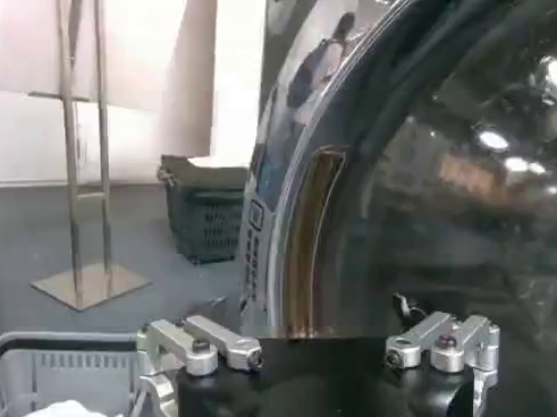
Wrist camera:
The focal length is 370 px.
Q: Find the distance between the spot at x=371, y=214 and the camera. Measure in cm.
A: 27.0 cm, roughly.
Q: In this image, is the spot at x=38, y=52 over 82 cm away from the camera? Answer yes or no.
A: Yes.
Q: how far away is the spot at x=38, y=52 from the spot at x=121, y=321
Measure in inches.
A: Close to 32.9 in.
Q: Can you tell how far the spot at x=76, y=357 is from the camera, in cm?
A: The spot at x=76, y=357 sits about 67.4 cm away.
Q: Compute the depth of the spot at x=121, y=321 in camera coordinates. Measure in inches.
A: Around 44.0 in.
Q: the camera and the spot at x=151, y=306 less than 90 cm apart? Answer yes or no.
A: No.
